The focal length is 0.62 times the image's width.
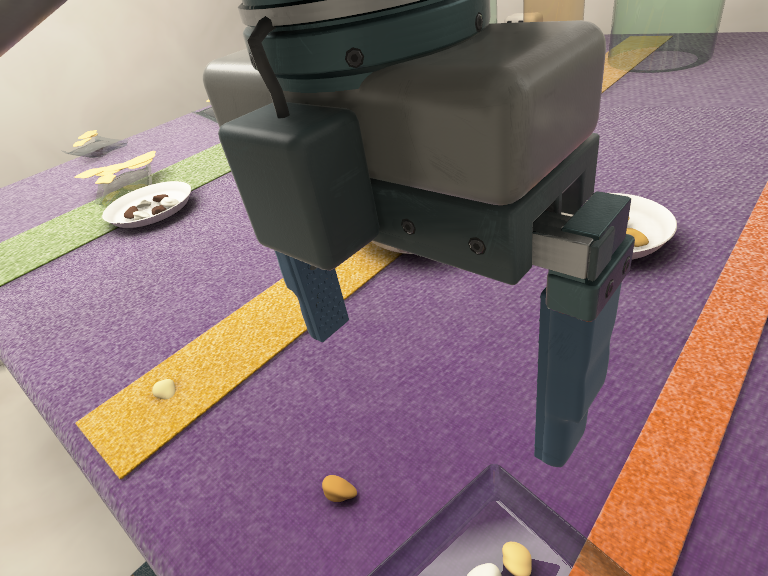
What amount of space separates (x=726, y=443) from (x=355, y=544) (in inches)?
13.72

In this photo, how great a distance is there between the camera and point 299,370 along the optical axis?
1.985ft

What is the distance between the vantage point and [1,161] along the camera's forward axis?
1778mm

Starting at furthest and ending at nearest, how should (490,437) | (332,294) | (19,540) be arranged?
(19,540) > (490,437) > (332,294)

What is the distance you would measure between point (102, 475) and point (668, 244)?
2.555 ft

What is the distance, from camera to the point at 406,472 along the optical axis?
47.0 centimetres

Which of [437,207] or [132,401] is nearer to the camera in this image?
[437,207]

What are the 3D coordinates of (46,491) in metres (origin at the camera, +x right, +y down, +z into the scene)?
(-1.010, 0.609, 1.443)

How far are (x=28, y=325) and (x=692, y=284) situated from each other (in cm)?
99.2

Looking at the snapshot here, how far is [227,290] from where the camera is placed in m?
0.776

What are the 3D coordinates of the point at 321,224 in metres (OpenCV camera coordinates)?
(-0.015, -0.015, 0.115)

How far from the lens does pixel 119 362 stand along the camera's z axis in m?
0.675

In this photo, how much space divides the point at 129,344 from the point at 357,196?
69.6cm

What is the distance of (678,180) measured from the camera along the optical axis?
823 millimetres

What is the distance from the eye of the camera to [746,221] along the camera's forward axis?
70.1cm

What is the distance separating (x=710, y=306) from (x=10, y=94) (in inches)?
87.13

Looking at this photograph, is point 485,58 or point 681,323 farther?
point 681,323

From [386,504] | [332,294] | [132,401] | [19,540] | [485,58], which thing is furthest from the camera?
[19,540]

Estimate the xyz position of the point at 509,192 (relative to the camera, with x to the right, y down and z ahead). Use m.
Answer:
(0.026, -0.020, 0.101)

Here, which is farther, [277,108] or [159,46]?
[159,46]

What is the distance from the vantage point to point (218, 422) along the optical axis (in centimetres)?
55.9

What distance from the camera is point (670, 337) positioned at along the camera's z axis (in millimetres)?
551

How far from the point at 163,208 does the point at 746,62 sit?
146.8 cm
